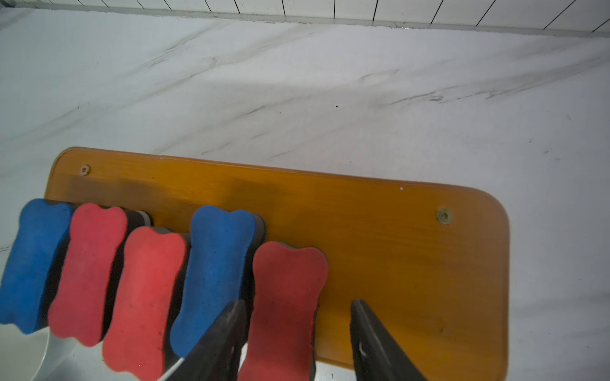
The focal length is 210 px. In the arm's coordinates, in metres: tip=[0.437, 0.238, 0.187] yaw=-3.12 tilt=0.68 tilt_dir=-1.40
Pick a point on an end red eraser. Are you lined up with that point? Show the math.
End red eraser: pixel (287, 279)
Where the gripper would land if lowered vertically: (299, 309)
Offset right in the image: about -0.007 m
Offset up in the image: about 0.011 m
Image right, in the arm's axes = (cos(yaw), sin(yaw)) = (cos(-3.12), sin(-3.12)) = (-1.000, -0.022)
Image up, in the arm's axes = (-sin(yaw), cos(yaw)) = (0.022, -1.000)
Move = offset right * image right + offset up * image up = -0.007 * (-1.000, -0.022) + 0.011 * (0.022, -1.000) = (0.007, -0.011) m
Target = tip + move = (0.437, 0.238) + (0.007, -0.011) = (0.444, 0.227) m
Length of the move = sqrt(0.007^2 + (-0.011)^2) = 0.013 m
Lined up (within 0.02 m)? 0.013 < 0.02, so yes
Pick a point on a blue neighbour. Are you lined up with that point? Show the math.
Blue neighbour: pixel (217, 263)
Where the gripper would land if lowered vertically: (299, 309)
Offset right in the image: about -0.044 m
Offset up in the image: about 0.018 m
Image right, in the arm's axes = (cos(yaw), sin(yaw)) = (cos(-3.12), sin(-3.12)) = (-1.000, -0.022)
Image up, in the arm's axes = (-sin(yaw), cos(yaw)) = (0.022, -1.000)
Move = offset right * image right + offset up * image up = -0.044 * (-1.000, -0.022) + 0.018 * (0.022, -1.000) = (0.044, -0.017) m
Target = tip + move = (0.437, 0.238) + (0.044, -0.017) = (0.481, 0.221) m
Length of the move = sqrt(0.044^2 + (-0.017)^2) = 0.047 m
Lined up (within 0.02 m)? 0.047 >= 0.02, so no
